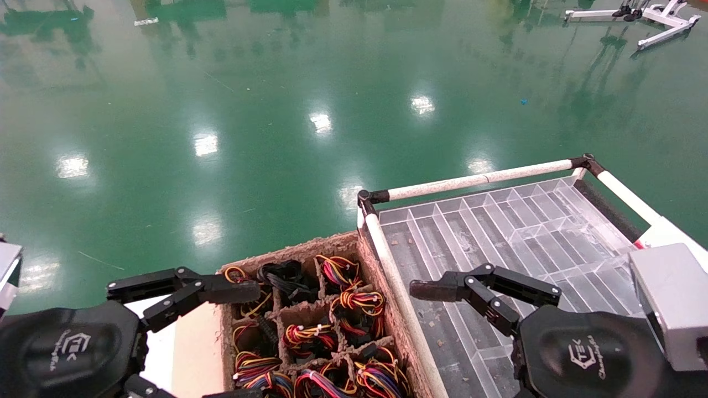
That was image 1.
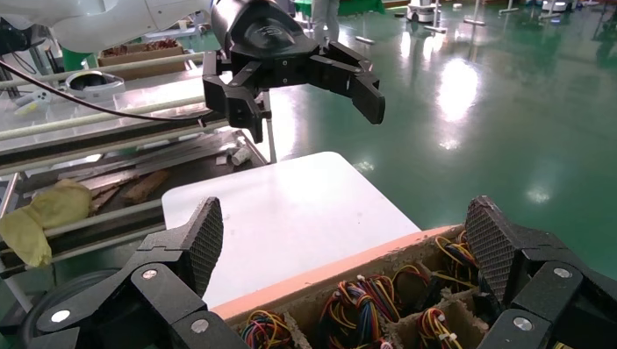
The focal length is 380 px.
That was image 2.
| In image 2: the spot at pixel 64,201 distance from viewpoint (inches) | 49 |
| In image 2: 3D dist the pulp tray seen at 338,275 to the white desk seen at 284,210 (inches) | 19 |
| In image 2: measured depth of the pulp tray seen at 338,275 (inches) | 18 |
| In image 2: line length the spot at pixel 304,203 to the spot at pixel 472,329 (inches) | 23 |
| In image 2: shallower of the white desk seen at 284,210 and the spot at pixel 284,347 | spot at pixel 284,347 |
